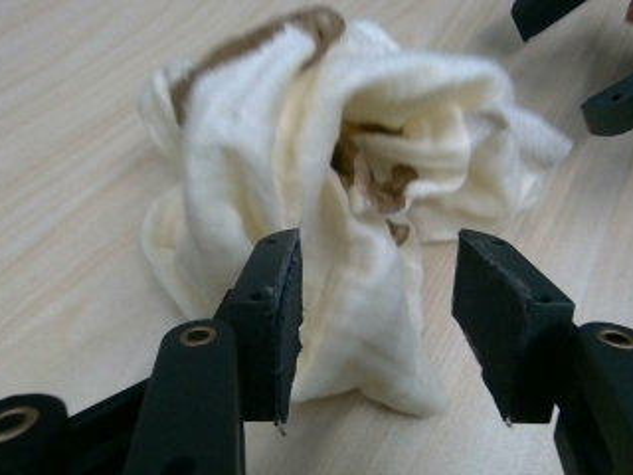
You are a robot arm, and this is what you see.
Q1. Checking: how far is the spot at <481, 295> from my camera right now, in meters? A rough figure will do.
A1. 0.09 m.

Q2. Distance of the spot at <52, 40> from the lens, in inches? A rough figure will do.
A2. 9 in.

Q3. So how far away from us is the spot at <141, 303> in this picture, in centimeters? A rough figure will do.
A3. 16 cm.

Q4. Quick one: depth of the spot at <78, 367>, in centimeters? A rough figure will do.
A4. 14 cm.

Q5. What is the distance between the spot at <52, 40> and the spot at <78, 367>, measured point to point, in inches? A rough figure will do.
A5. 7 in.

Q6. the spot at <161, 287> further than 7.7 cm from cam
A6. Yes.

